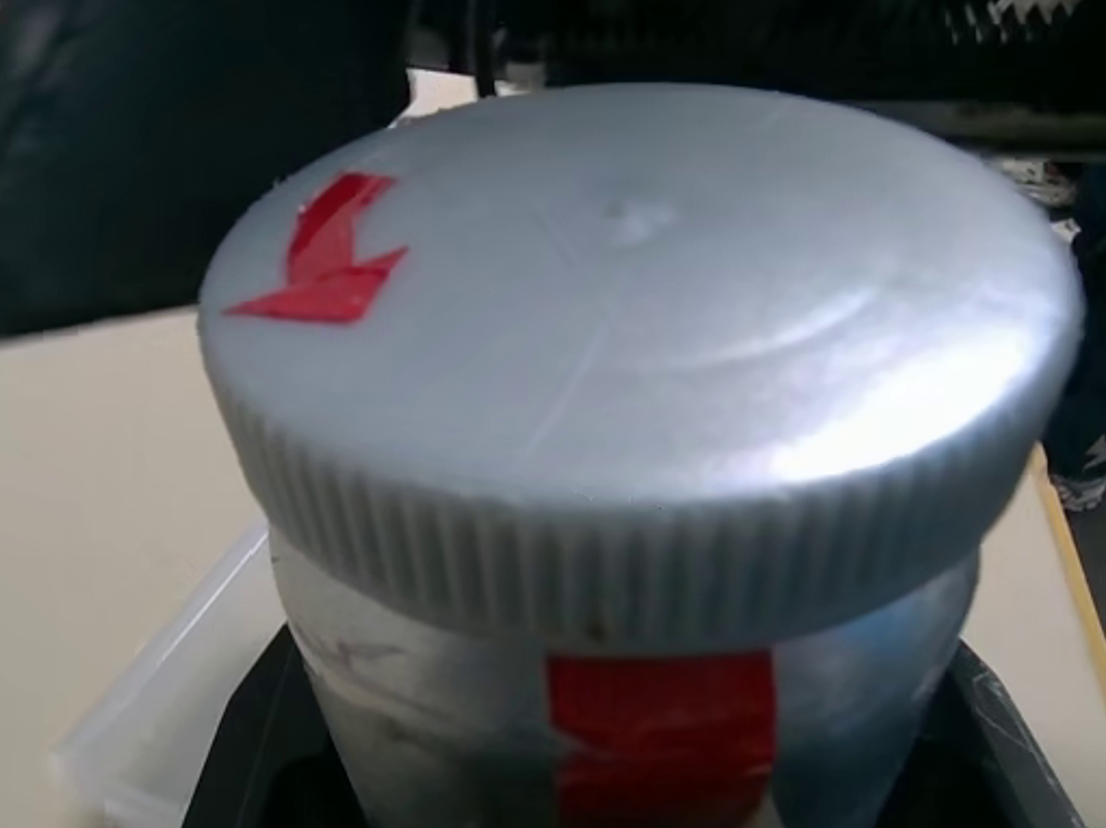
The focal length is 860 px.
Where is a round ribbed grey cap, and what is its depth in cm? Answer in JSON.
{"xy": [705, 363], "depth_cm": 5.3}
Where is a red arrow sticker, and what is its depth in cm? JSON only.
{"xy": [335, 287], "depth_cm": 6.1}
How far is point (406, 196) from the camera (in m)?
0.069
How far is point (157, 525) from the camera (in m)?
0.280
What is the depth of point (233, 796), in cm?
7.7
